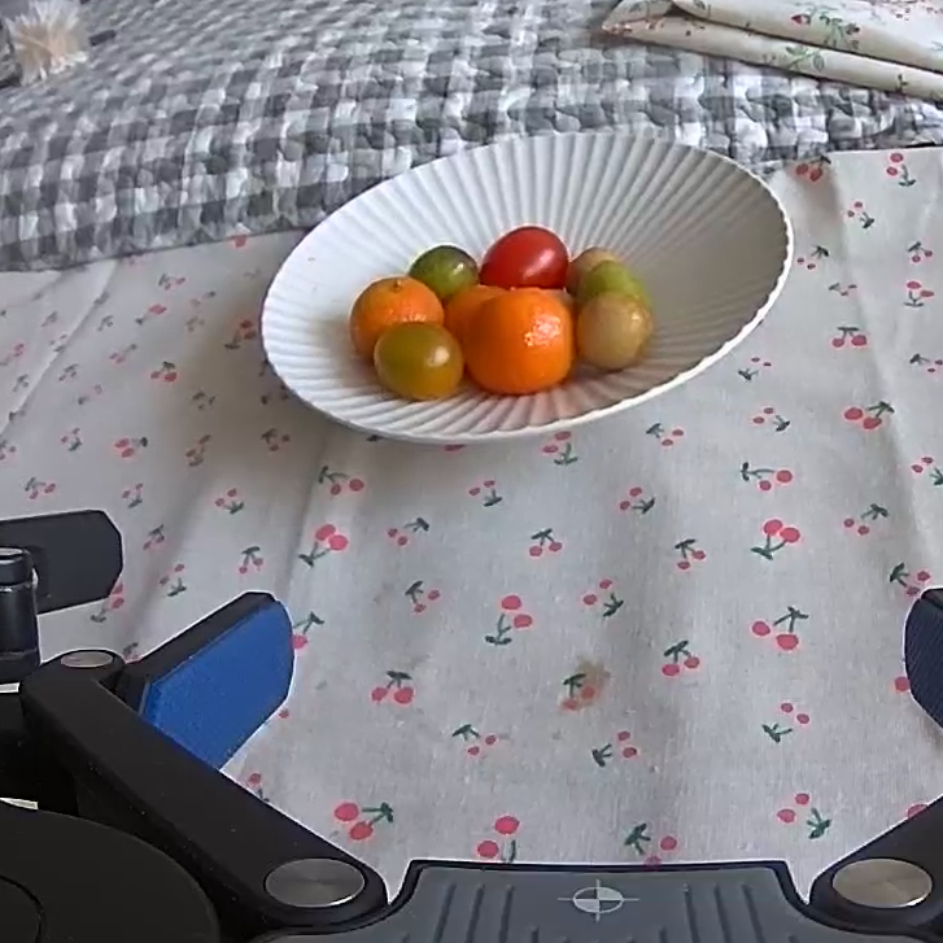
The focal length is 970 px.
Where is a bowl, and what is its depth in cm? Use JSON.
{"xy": [393, 199], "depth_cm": 45.2}
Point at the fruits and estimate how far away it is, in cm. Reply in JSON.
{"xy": [519, 341], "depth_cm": 34.1}
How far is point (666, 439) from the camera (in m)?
0.349
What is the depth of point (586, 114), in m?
0.494
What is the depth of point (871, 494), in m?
0.316
